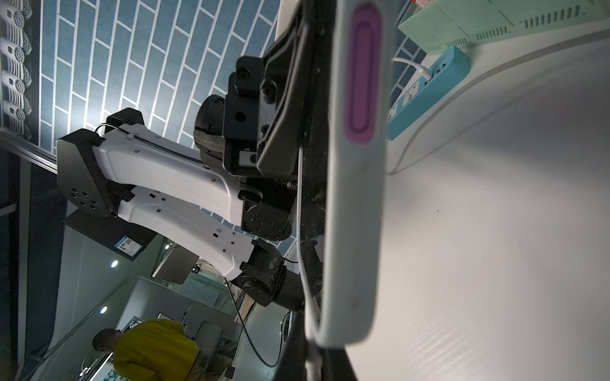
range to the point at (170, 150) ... 10.8 in.
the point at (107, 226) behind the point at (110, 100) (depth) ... 5.7 in.
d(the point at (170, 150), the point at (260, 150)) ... 8.5 in.
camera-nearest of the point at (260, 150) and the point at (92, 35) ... The point at (260, 150).
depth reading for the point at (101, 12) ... 19.7 in.
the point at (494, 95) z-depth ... 9.2 in.
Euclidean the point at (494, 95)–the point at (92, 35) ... 32.3 in.
